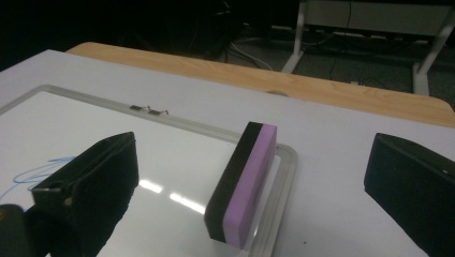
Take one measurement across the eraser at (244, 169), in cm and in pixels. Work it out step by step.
Actual size ≈ 11.1 cm
Edge pixels: (220, 241), (260, 123)
Size in the image = √((260 − 220)² + (241 − 123)²) = 125 px
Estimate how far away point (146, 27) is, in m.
1.454
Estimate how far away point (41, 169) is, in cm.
27.2
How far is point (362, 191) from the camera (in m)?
0.235
